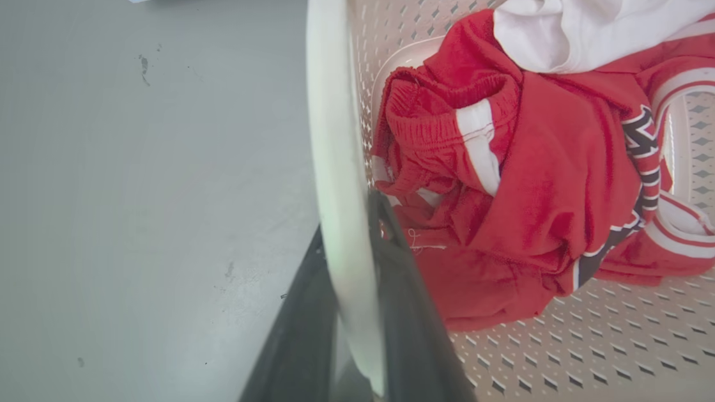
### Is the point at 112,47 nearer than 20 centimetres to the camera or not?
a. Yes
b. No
b.

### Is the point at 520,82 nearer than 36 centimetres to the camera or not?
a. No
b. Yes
b.

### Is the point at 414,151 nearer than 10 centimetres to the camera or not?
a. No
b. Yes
a.

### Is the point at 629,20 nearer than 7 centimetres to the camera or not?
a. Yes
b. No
b.

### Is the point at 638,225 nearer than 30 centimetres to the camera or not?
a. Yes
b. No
a.

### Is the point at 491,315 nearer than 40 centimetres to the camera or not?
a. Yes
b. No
a.

